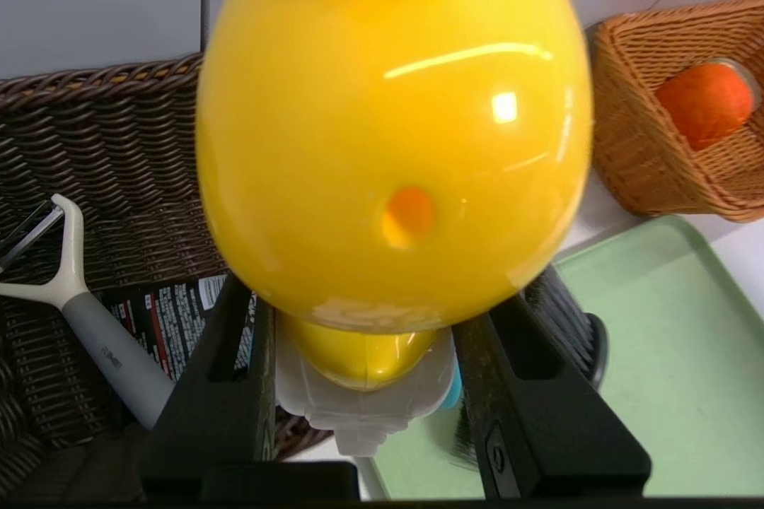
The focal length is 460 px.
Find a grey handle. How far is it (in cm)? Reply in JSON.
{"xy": [139, 380], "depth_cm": 21.9}
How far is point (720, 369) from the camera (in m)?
0.375
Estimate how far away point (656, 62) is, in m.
0.441
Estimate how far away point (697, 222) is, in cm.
43.4
